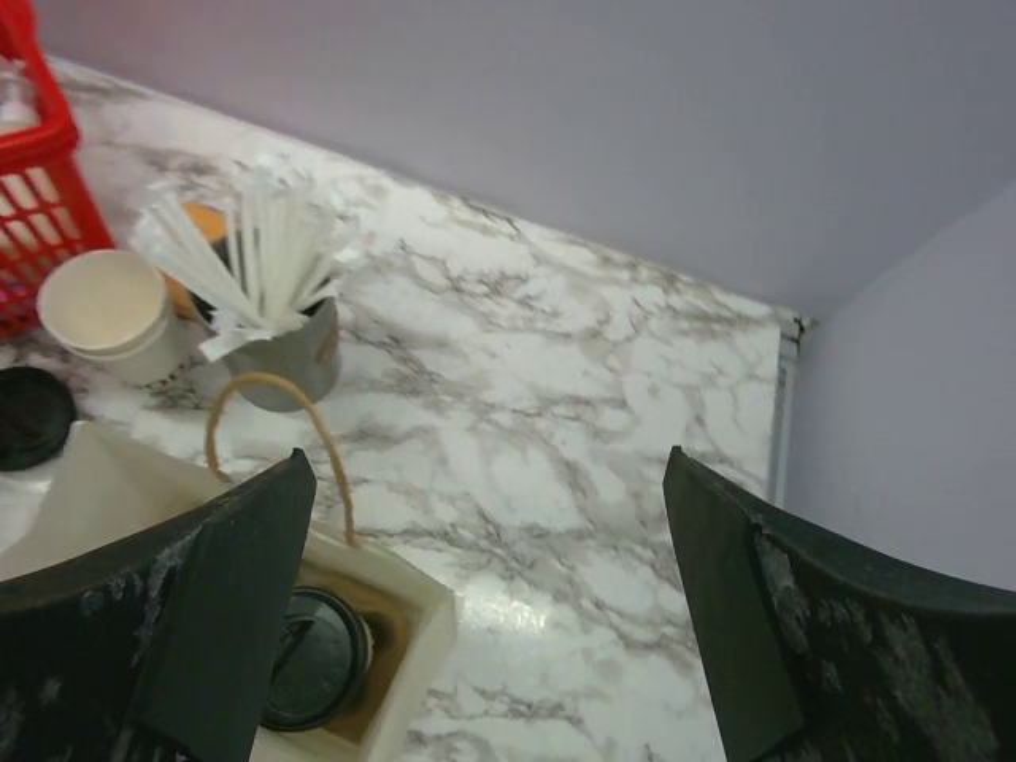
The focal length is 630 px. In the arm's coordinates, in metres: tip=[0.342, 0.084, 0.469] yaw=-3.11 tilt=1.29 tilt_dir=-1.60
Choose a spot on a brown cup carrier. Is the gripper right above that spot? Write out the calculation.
Brown cup carrier: pixel (386, 615)
Going straight down, the gripper lands at: (428, 573)
Gap right in the image: about -0.022 m
Gap up in the image: about -0.010 m
Image right, in the arm's axes = (cos(yaw), sin(yaw)) = (cos(-3.11), sin(-3.11)) = (-1.000, -0.032)
Image up, in the arm's axes = (-sin(yaw), cos(yaw)) = (0.032, -1.000)
Move = gap right * image right + gap up * image up = -0.022 * (-1.000, -0.032) + (-0.010) * (0.032, -1.000) = (0.022, 0.011) m
New position = tip + move = (0.342, 0.084) + (0.022, 0.011) = (0.364, 0.095) m
Distance to move = sqrt(0.022^2 + 0.011^2) = 0.025 m
Lined up (within 0.02 m)? 0.025 >= 0.02, so no
